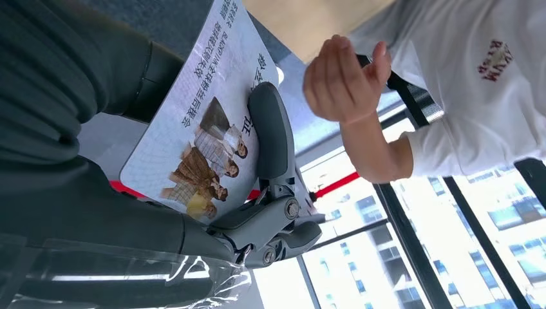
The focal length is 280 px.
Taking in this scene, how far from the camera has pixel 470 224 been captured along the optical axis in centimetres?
289.9

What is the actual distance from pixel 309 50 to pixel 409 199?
3.19 m

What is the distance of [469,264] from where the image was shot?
284.4cm

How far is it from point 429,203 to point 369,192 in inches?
26.15

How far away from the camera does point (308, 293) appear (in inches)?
139.26

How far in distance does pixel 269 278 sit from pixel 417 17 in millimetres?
2932

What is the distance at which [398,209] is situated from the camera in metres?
3.24

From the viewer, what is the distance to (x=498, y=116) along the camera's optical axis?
0.57m

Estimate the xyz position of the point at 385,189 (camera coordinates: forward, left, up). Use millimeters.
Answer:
(3343, -1369, -379)

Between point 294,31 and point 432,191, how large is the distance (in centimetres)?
326.7

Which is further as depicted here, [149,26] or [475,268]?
[475,268]

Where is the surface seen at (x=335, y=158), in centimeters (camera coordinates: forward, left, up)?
(376.0, -85.4, -0.6)

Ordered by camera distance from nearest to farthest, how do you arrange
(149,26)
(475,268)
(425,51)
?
(425,51), (149,26), (475,268)

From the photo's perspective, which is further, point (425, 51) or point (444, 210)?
point (444, 210)

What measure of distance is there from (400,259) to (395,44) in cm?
302.6

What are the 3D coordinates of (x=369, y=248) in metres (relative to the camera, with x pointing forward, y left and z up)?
(3.382, -1.189, -1.102)

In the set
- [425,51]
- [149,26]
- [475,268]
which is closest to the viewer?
[425,51]

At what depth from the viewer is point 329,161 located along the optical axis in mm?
3785

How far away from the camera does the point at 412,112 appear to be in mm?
1027

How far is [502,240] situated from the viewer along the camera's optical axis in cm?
275.1

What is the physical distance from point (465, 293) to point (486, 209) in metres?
0.90

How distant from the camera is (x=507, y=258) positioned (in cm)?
269.9

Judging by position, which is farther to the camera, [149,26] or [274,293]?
[274,293]
